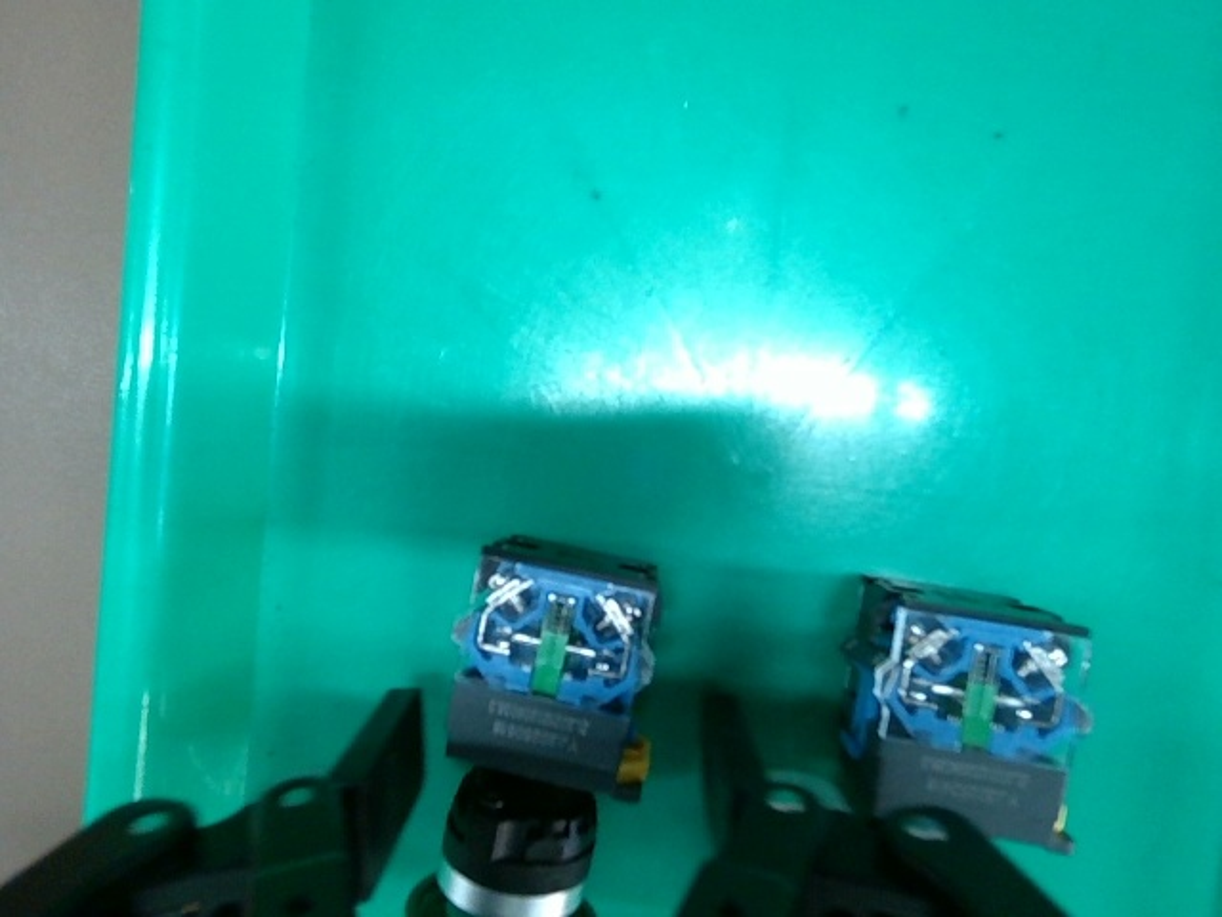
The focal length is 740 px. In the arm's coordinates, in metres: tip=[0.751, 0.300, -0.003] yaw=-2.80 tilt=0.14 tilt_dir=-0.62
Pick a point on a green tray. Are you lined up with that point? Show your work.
Green tray: pixel (778, 300)
Going straight down, the gripper lands at: (567, 730)
Offset right in the picture ≈ 0.047 m
Offset up in the picture ≈ 0.093 m
Picture right, in the arm's axes = (cos(yaw), sin(yaw)) = (cos(-2.80), sin(-2.80)) = (-0.942, -0.335)
Picture up, in the arm's axes = (-sin(yaw), cos(yaw)) = (0.335, -0.942)
Move = offset right × picture right + offset up × picture up = 0.047 × (-0.942, -0.335) + 0.093 × (0.335, -0.942) = (-0.013, -0.103) m
New position = tip + move = (0.751, 0.300) + (-0.013, -0.103) = (0.738, 0.197) m
Length of the move = √((-0.013)² + (-0.103)²) = 0.104 m
Lined up (within 0.02 m)? 0.104 ≥ 0.02, so no
